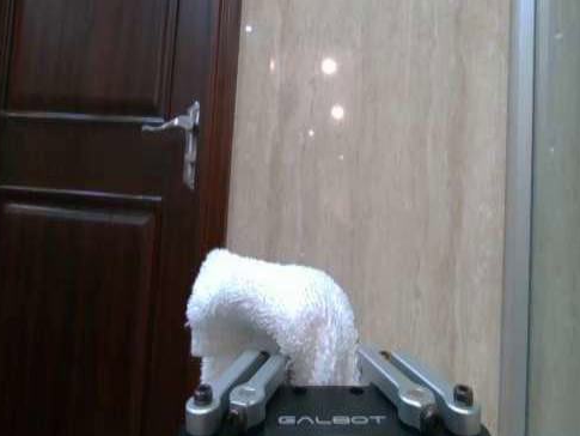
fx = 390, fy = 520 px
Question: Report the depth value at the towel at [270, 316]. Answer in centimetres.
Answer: Approximately 17.6 centimetres

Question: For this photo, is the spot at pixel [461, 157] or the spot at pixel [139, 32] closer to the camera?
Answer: The spot at pixel [461, 157]

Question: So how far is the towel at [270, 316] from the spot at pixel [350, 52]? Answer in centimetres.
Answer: Approximately 62.1 centimetres

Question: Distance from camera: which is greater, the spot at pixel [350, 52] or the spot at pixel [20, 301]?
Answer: The spot at pixel [20, 301]

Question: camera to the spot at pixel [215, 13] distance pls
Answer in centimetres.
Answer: Approximately 75.6 centimetres

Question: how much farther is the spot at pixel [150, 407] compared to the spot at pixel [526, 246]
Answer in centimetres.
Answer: Approximately 22.4 centimetres

